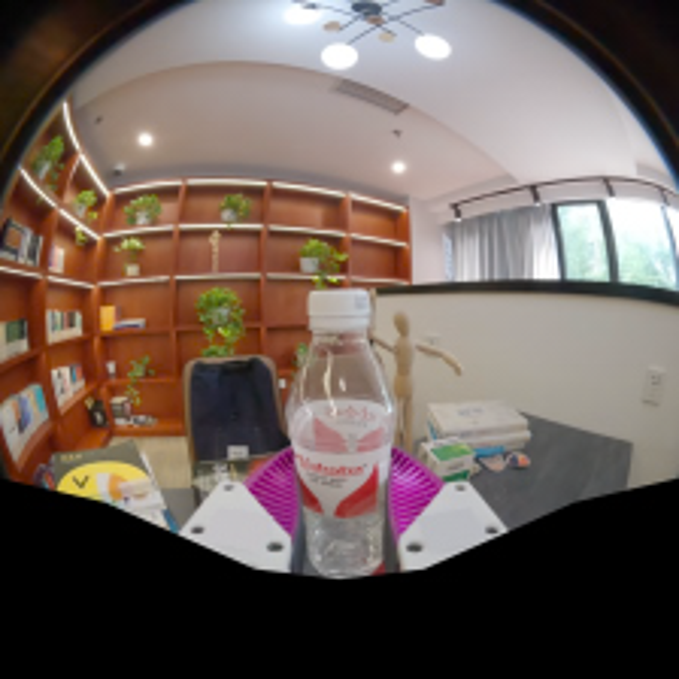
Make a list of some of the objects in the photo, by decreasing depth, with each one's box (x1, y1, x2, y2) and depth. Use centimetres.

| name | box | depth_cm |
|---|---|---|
| green potted plant | [300, 239, 349, 288] | 230.1 |
| grey curtain | [446, 206, 561, 282] | 228.5 |
| green potted plant | [197, 288, 246, 358] | 195.9 |
| green potted plant | [218, 194, 252, 227] | 194.4 |
| green potted plant | [124, 355, 155, 406] | 175.8 |
| green potted plant | [115, 236, 146, 276] | 158.4 |
| green potted plant | [124, 194, 161, 224] | 155.2 |
| wooden mannequin figure | [370, 312, 464, 455] | 42.2 |
| green and white box | [418, 436, 476, 482] | 38.9 |

